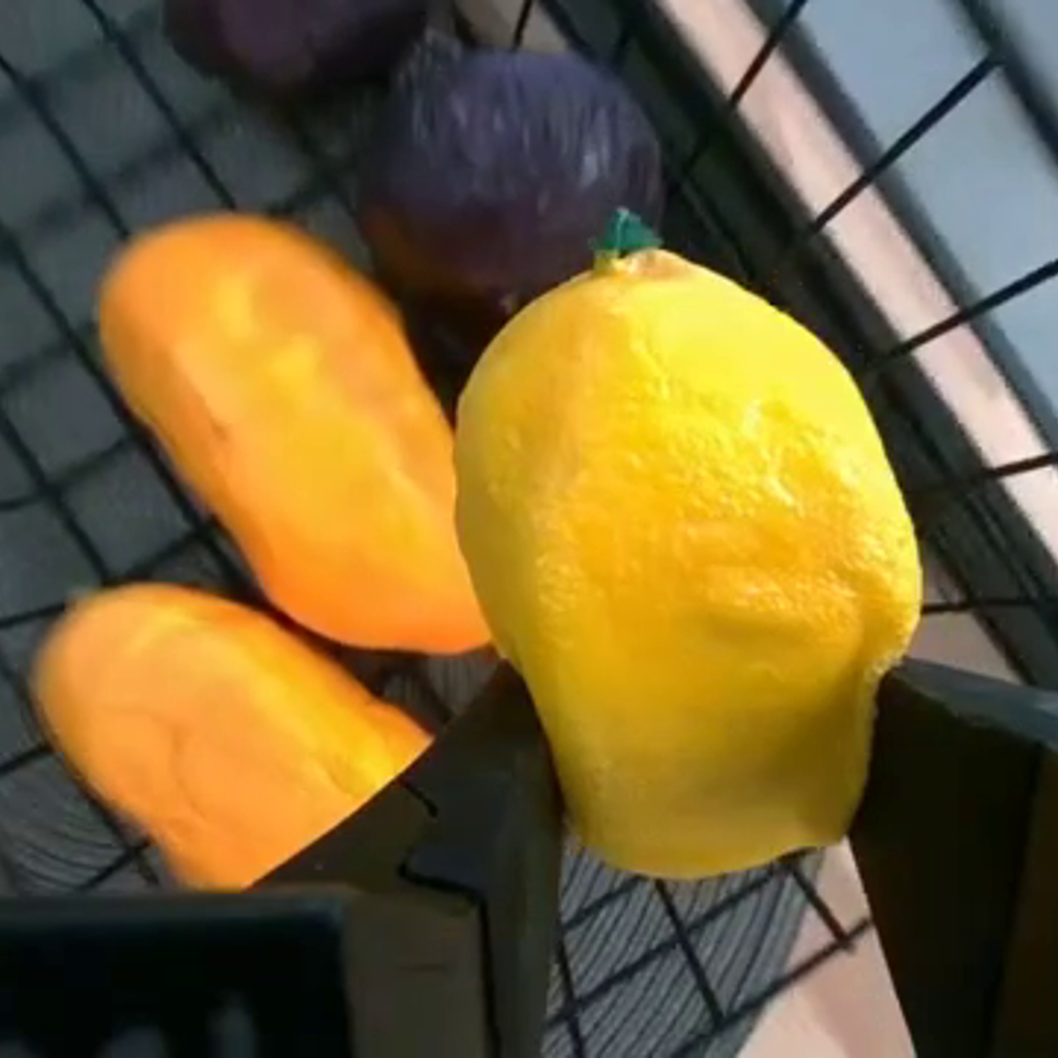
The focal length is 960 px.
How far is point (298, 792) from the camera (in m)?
0.183
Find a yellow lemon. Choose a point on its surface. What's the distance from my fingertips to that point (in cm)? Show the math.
Where the fingertips would meet: at (695, 692), depth ≈ 10.9 cm
Yellow lemon: at (689, 559), depth ≈ 8.4 cm
Forward = object depth - fingertip depth = 8.4 - 10.9 = -2.5 cm
Right of the fingertips ≈ -0.3 cm
Down from the fingertips ≈ -1.6 cm
Distance = √(forward² + right² + down²) = √((-2.5)² + (-0.3)² + (-1.6)²) = 3.0 cm
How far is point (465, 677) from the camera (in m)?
0.244
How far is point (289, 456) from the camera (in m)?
0.190
